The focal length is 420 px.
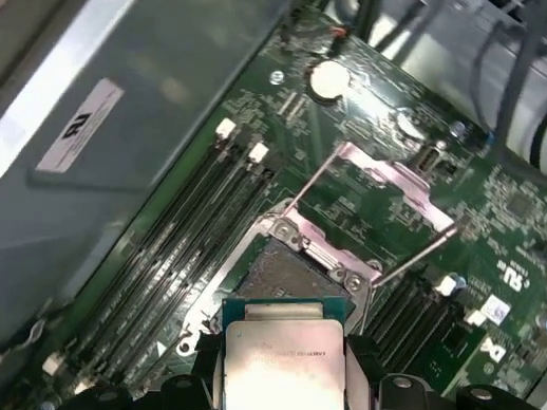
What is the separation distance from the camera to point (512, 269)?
0.754 feet

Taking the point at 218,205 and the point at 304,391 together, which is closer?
the point at 304,391

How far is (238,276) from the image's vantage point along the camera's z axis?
0.737 ft

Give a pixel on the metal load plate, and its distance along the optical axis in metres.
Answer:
(390,187), 0.228 metres

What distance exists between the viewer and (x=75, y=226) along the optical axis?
0.160 meters

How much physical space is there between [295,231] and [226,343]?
8.4cm

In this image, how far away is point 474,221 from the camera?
229 mm

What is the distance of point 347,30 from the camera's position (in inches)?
8.16

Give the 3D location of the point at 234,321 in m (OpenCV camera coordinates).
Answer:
(-0.014, 0.042, 0.152)

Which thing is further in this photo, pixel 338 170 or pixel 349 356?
pixel 338 170

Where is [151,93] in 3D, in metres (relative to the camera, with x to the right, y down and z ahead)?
(-0.042, -0.038, 0.140)

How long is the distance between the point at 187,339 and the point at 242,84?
0.463 ft

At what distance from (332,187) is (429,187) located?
0.053 metres

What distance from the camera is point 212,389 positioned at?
0.117 m

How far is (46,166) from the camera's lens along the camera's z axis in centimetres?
11.1

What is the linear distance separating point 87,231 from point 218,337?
0.075m

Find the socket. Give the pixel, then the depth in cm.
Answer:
[289, 274], 22.4 cm

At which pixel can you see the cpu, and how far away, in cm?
[283, 365], 15.2 cm

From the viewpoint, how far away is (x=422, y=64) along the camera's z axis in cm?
24.1

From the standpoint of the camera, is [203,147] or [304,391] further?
[203,147]
